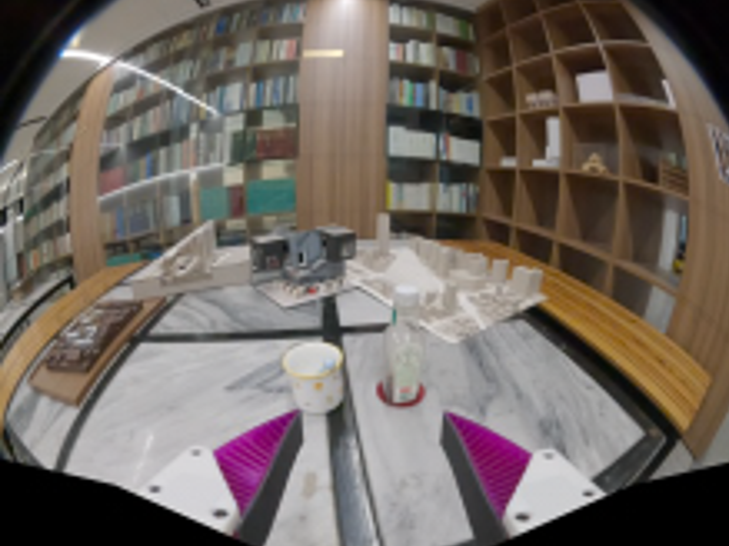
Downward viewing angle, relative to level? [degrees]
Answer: 18
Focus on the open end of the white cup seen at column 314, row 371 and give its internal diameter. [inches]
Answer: 3
